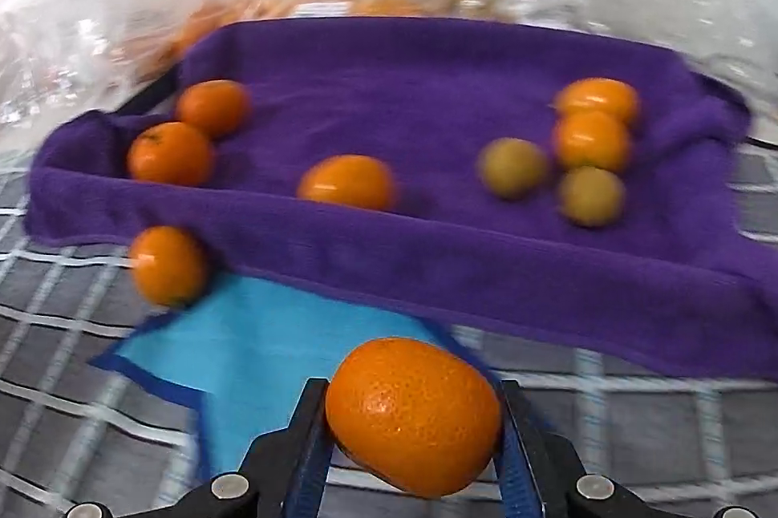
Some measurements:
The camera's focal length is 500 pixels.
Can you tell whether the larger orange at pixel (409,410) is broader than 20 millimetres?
Yes.
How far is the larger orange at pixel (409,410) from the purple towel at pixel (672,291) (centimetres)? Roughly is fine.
My estimate is 9 centimetres.
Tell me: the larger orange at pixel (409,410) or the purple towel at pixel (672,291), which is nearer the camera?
That would be the larger orange.
